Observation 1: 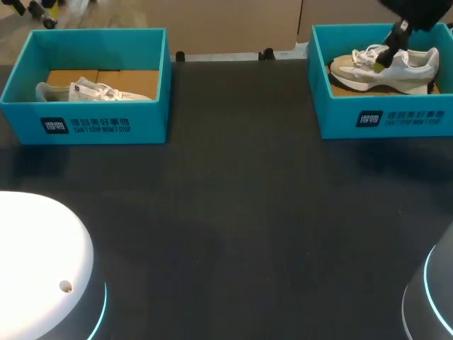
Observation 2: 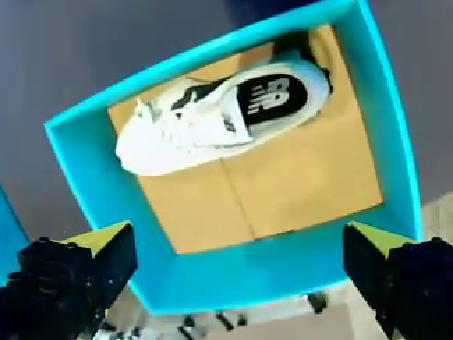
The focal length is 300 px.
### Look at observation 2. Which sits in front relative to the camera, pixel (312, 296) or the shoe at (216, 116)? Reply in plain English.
It looks like the shoe at (216, 116) is nearer.

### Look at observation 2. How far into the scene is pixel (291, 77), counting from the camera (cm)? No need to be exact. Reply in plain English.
Close to 33 centimeters.

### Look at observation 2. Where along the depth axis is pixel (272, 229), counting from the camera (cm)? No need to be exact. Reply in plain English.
Approximately 46 centimeters.

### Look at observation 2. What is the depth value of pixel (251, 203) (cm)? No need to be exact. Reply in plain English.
Roughly 45 centimeters from the viewpoint.

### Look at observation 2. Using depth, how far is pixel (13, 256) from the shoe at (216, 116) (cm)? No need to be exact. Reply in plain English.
Somewhere around 62 centimeters.

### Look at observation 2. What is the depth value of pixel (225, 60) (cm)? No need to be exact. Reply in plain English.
Maybe 38 centimeters.

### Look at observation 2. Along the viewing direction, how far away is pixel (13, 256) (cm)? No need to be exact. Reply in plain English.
It's 55 centimeters away.

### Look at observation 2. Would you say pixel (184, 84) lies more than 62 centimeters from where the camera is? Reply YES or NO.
NO.

